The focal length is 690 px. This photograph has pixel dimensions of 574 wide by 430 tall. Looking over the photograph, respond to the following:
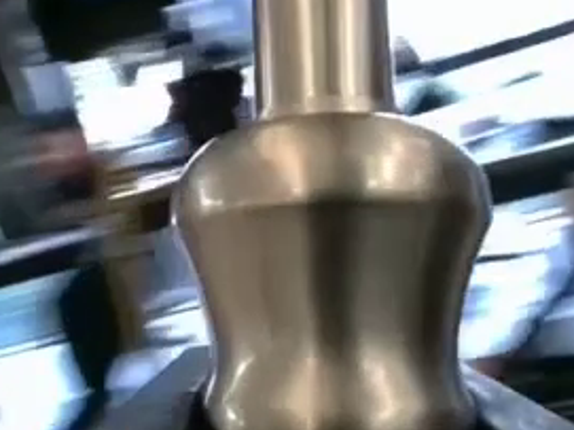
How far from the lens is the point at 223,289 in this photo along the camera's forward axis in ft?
0.261

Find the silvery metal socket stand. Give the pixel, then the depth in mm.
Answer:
(335, 265), 74 mm

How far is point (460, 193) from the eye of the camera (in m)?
0.076

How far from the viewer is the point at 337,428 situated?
2.89 inches

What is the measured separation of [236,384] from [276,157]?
2.6cm

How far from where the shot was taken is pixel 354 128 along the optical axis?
7.5cm

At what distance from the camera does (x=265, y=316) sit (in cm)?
7.7

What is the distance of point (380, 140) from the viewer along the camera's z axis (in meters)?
0.074

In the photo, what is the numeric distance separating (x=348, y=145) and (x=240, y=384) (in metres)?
0.029

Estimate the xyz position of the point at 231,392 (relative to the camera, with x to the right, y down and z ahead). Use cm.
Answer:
(-0.6, 2.1, 7.8)

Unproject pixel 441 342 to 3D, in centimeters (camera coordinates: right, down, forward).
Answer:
(1.8, 1.5, 7.9)

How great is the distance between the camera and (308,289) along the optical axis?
75mm

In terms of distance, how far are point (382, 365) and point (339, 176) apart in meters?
0.021

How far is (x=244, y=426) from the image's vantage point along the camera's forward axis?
0.075 metres
